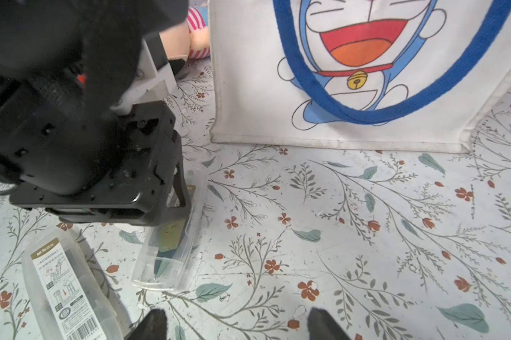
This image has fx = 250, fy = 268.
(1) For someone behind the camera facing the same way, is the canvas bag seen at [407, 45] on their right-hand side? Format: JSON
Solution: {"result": "yes"}
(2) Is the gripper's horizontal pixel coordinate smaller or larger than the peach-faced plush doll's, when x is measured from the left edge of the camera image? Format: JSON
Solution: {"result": "larger"}
